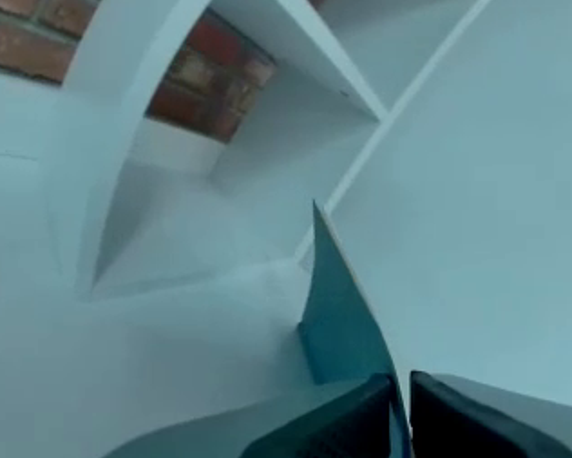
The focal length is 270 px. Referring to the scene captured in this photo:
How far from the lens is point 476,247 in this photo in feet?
1.66

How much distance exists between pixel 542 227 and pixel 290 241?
1.752 ft

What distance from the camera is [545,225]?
41.0 centimetres

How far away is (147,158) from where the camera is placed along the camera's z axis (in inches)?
16.22

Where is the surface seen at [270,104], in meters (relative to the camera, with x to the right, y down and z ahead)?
(-0.032, -0.196, 0.430)

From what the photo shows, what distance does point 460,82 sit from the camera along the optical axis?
528 millimetres

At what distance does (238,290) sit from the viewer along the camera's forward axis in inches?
11.93

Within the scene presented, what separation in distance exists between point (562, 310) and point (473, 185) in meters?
0.36

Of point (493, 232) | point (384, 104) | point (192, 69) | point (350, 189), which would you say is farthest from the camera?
point (350, 189)

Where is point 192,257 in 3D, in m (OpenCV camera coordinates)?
(-0.101, 0.030, 0.308)

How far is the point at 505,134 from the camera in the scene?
0.47 m

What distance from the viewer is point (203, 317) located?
24.3cm

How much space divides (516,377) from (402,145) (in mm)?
647

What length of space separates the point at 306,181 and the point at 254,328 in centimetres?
20.9

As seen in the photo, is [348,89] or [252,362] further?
[348,89]

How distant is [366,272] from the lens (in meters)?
0.67

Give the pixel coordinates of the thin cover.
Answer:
(344, 303)

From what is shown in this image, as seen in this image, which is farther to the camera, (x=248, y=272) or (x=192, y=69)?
(x=192, y=69)
